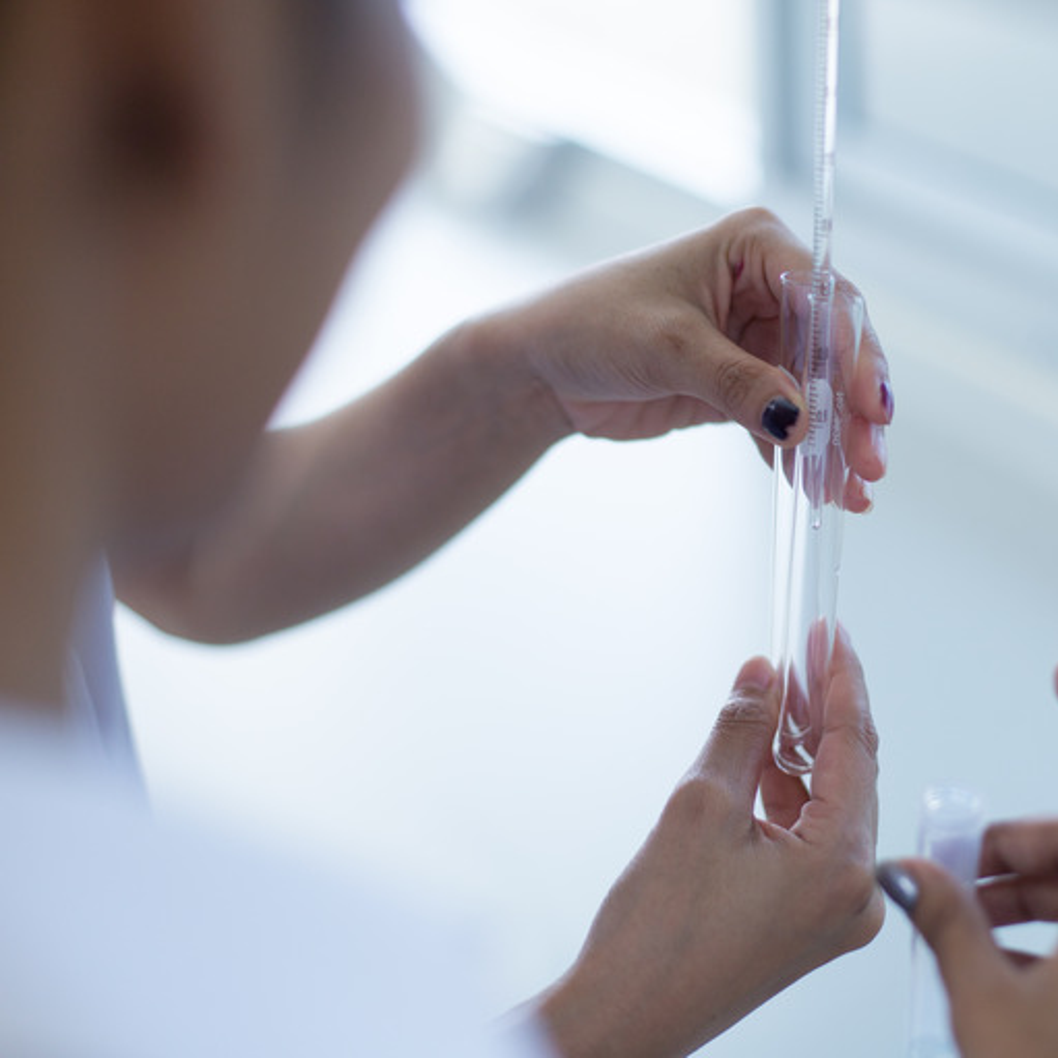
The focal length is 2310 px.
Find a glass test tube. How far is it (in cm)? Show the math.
Location: (812, 508)
Edge pixels: (796, 773), (820, 280)
Size in the image = sqrt((820 - 796)^2 + (773 - 280)^2) = 494 px
Real size ≈ 16.3 cm
Distance from the camera = focal length * real size / size in the image = 2310 * 16.3 / 494 = 76.2 cm
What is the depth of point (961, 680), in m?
0.896
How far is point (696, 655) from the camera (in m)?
0.940
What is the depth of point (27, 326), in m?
0.581
